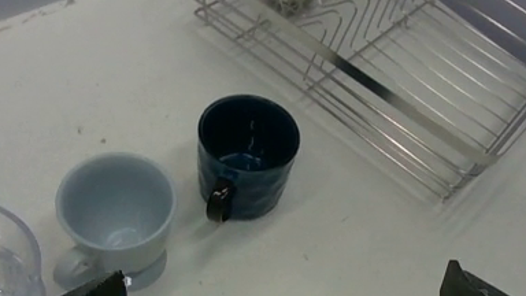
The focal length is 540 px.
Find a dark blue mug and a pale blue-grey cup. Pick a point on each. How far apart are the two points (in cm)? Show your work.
Dark blue mug: at (249, 137), depth ≈ 52.4 cm
Pale blue-grey cup: at (118, 199), depth ≈ 43.2 cm
Gap across the image ≈ 11.5 cm
Depth gap = 52.4 - 43.2 = 9.2 cm
Total distance = √(gap across the image² + depth gap²) = √(11.5² + 9.2²) = 14.7 cm
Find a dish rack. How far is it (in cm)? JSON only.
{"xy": [432, 50], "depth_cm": 71.5}
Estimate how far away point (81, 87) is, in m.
0.56
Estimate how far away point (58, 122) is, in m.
0.53
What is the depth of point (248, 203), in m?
0.49
